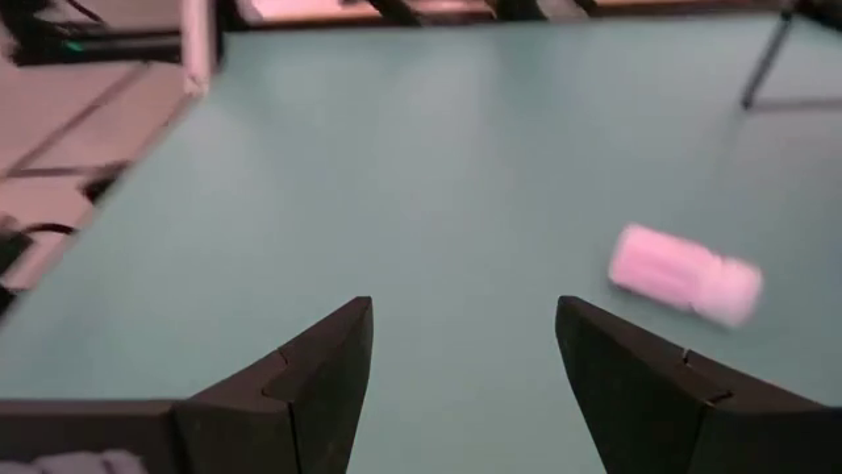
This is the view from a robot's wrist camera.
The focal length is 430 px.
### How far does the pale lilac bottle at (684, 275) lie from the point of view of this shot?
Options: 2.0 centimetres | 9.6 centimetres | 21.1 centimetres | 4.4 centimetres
21.1 centimetres

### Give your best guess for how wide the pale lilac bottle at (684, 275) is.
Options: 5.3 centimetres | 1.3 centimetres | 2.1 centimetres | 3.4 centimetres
3.4 centimetres

